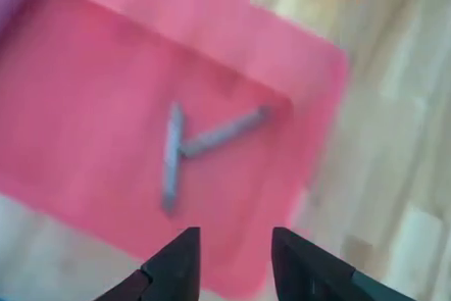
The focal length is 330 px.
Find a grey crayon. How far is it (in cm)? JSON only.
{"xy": [214, 138], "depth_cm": 27.0}
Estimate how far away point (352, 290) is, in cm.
6.6
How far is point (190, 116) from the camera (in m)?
0.280
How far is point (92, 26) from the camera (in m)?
0.281
